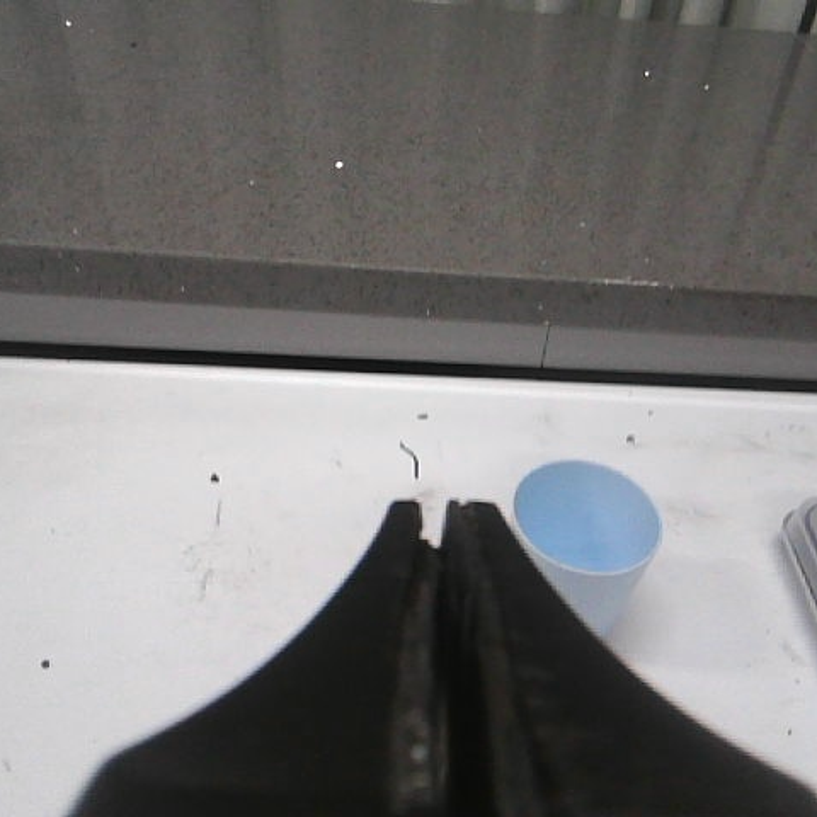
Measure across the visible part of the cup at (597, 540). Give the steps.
Actual size ≈ 7.8 cm
Opposite edges: (530, 473), (638, 581)
Apparent size = √((638 − 530)² + (581 − 473)²) = 153 px
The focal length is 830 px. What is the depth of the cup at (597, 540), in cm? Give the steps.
Depth = focal length × actual size / apparent size = 830 × 7.8 / 153 = 42.3 cm
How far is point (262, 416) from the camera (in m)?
0.58
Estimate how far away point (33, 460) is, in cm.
52.7
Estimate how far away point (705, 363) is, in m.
0.63
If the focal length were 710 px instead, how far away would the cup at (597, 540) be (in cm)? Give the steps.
Depth = focal length × actual size / apparent size = 710 × 7.8 / 153 = 36.2 cm
